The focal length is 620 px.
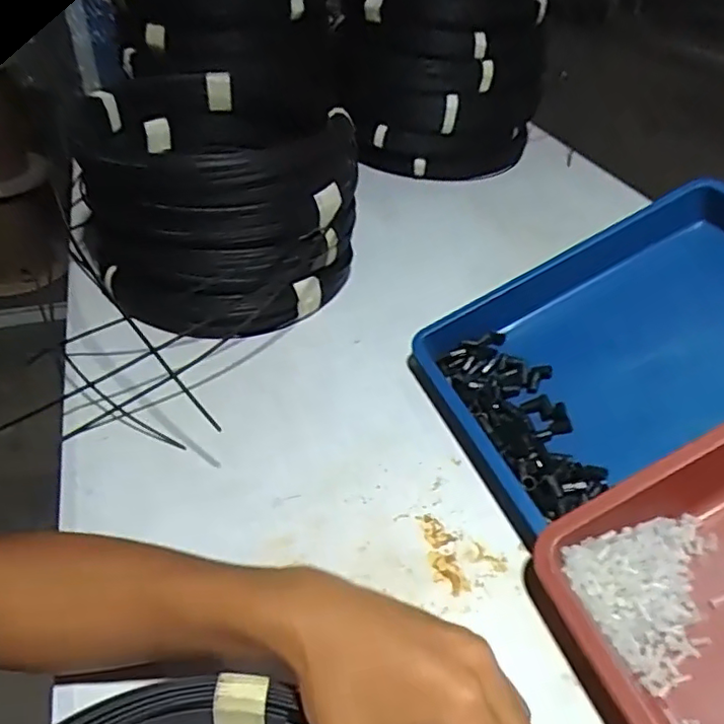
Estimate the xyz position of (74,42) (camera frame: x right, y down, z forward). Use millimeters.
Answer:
(-644, -716, 1387)

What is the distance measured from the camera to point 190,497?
1.468ft

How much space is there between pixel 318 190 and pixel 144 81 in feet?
0.946

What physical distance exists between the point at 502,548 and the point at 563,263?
0.894 feet

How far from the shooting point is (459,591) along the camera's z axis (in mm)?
405

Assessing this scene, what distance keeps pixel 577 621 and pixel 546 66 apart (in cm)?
73.3

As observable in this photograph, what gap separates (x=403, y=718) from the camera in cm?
26.6

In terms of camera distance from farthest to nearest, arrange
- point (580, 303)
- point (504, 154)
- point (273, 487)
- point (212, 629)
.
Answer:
point (504, 154)
point (580, 303)
point (273, 487)
point (212, 629)

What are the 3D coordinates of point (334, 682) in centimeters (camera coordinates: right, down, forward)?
(-1.2, 14.2, 27.5)

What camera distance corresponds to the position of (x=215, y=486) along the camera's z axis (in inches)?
18.00

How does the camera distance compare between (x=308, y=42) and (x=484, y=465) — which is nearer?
(x=484, y=465)

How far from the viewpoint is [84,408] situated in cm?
50.9

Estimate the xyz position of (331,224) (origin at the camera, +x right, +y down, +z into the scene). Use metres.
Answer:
(-0.029, -0.129, 0.583)

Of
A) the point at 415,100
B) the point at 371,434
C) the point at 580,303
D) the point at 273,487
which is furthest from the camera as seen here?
the point at 415,100

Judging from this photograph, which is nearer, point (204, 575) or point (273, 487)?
point (204, 575)

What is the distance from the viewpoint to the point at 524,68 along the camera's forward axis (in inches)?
32.34

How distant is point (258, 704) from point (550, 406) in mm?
314

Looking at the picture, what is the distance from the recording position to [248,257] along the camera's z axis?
22.06 inches

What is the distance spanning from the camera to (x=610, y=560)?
39.1 centimetres

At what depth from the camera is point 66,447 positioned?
0.485 meters

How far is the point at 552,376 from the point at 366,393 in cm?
16.0

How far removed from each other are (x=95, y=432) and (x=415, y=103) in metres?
0.569

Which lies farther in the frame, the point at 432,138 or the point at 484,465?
the point at 432,138
